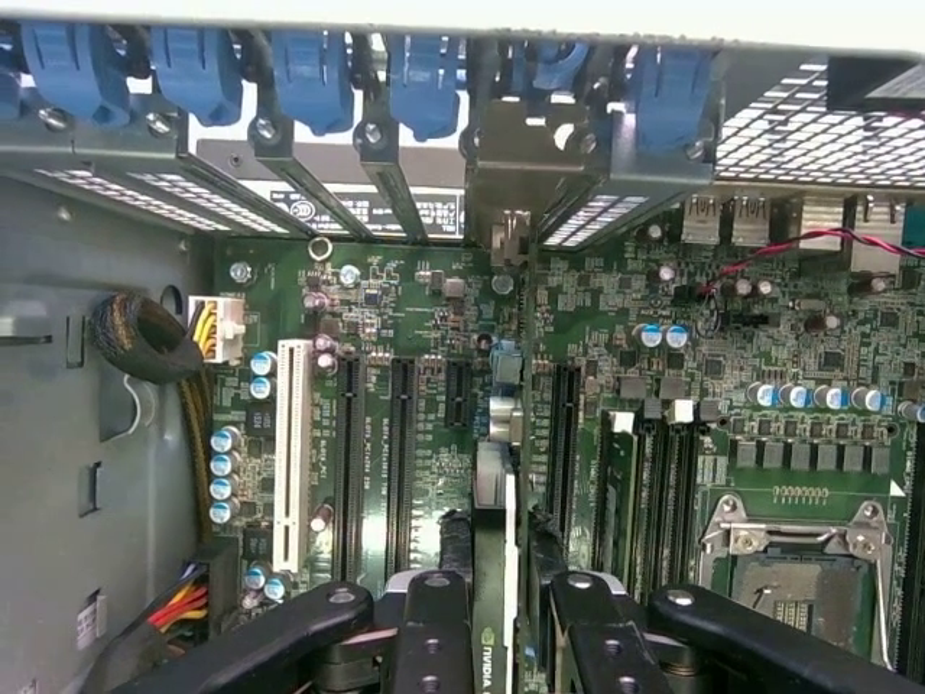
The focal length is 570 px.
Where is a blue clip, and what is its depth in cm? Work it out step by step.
Pixel: (311, 74)
Opposite edges: (277, 86), (348, 75)
Apparent span = √((348 − 277)² + (86 − 75)²) = 72 px
True span ≈ 1.2 cm
Distance from the camera = focal length × true span / apparent span = 570 × 1.2 / 72 = 9.5 cm
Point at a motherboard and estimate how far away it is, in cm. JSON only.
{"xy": [752, 333], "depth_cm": 21.8}
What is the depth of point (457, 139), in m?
0.109
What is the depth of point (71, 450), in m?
0.154
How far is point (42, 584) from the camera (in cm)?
14.6
